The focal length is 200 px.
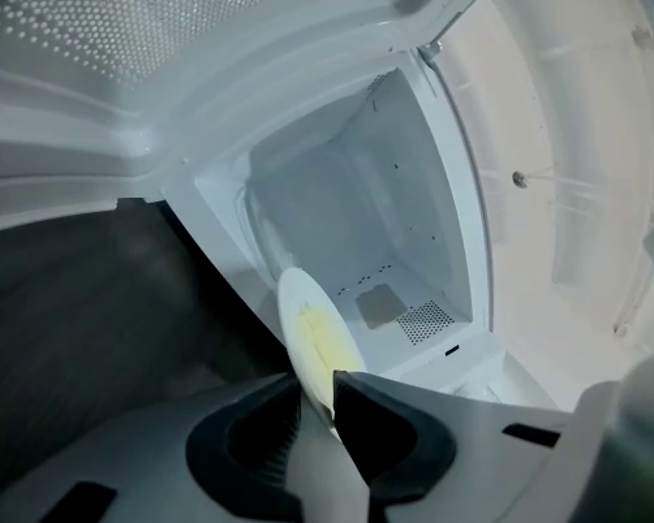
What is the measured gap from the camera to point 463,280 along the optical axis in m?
0.20

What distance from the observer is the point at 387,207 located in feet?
1.18

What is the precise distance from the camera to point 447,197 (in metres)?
0.17

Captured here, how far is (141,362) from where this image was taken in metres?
0.07

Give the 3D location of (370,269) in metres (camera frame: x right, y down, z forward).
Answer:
(0.099, 0.019, 0.441)

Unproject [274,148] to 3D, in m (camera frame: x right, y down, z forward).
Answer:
(-0.076, -0.168, 0.267)

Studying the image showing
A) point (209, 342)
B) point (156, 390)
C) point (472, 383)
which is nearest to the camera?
point (156, 390)

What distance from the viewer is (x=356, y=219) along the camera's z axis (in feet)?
1.31

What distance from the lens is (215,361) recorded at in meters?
0.12

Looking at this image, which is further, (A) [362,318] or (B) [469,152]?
(A) [362,318]

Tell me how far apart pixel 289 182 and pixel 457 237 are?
29.7 centimetres

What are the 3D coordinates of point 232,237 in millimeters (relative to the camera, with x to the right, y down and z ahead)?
(-74, -20, 146)

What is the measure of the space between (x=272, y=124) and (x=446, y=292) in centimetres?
29.3

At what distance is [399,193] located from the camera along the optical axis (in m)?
0.29

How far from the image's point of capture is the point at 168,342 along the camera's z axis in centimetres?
9.5

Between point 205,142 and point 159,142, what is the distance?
0.03 metres

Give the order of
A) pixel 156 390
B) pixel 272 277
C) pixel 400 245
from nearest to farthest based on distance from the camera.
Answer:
pixel 156 390, pixel 272 277, pixel 400 245

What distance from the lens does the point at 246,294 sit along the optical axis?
0.16 metres

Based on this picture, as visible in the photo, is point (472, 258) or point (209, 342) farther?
point (472, 258)

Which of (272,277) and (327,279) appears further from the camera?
(327,279)

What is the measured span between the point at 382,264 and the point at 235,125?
1.278 ft

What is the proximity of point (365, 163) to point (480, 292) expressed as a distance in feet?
0.88

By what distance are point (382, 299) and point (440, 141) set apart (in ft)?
0.89
